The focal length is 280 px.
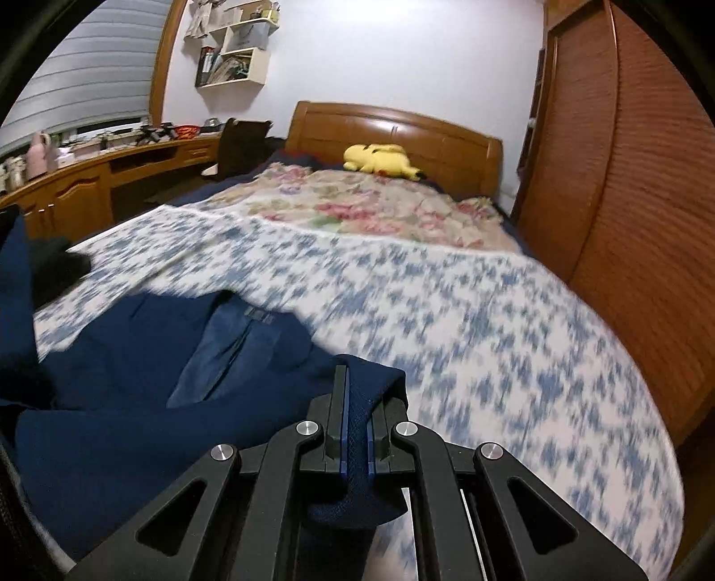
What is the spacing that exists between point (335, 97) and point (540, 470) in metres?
2.15

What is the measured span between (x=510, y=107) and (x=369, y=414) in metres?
2.03

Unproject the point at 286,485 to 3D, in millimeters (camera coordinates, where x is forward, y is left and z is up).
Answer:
(58, 17, -43)

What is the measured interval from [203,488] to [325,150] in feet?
6.47

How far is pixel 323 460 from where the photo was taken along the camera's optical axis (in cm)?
7.2

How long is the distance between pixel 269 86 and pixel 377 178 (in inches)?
51.08

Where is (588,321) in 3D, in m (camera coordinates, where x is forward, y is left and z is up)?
(0.482, -0.526, -0.032)

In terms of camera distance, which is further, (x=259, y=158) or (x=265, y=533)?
(x=259, y=158)

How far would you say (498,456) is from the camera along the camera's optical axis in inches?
2.55

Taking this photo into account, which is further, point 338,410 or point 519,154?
point 519,154

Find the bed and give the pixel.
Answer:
[492,321]

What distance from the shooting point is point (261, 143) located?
147.5cm

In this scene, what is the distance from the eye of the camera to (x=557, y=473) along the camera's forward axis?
0.724ft

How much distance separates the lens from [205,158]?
5.059ft

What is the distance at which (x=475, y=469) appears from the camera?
0.07 m

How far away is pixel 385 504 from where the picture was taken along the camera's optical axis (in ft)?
0.26

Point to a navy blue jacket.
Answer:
[134, 402]

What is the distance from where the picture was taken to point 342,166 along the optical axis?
1628 millimetres

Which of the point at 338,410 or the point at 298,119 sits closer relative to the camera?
the point at 338,410
